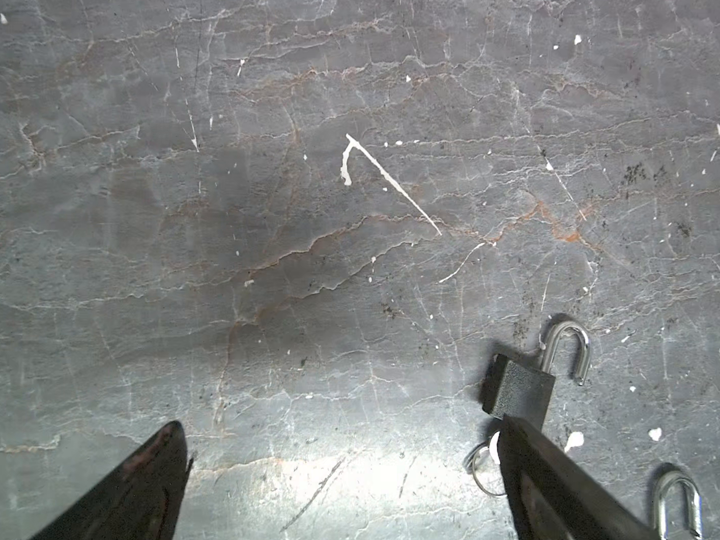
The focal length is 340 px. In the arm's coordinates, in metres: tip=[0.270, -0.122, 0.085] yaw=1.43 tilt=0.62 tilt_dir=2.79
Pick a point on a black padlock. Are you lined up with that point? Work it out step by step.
Black padlock: pixel (517, 388)
Where the gripper would land if it went straight down: (321, 384)
Gap right in the image ≈ 0.096 m
Gap up in the image ≈ -0.003 m
Image right, in the arm's axes = (cos(yaw), sin(yaw)) = (cos(1.43), sin(1.43)) = (0.140, 0.990)
Image up, in the arm's axes = (-sin(yaw), cos(yaw)) = (-0.990, 0.140)
Move = gap right × image right + gap up × image up = 0.096 × (0.140, 0.990) + (-0.003) × (-0.990, 0.140) = (0.016, 0.095) m
Goal = tip + move = (0.270, -0.122) + (0.016, 0.095) = (0.286, -0.027) m
Length of the move = √(0.016² + 0.095²) = 0.096 m
Lined up (within 0.02 m)? 0.096 ≥ 0.02, so no
